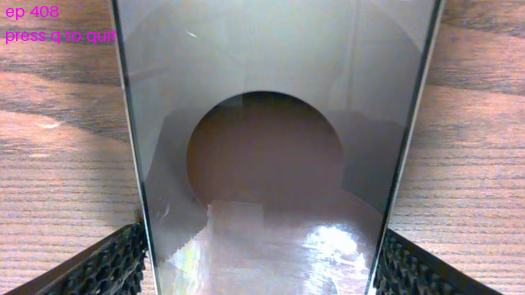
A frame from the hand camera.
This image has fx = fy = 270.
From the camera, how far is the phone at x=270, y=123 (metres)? roughly 0.079 meters
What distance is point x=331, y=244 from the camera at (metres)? roughly 0.095 meters
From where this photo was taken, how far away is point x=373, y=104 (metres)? roughly 0.077 meters
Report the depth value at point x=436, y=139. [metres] roughly 0.082 meters
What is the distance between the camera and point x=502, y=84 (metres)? roughly 0.076 meters
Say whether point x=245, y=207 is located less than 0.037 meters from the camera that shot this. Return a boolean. false
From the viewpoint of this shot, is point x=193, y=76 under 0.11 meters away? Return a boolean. true
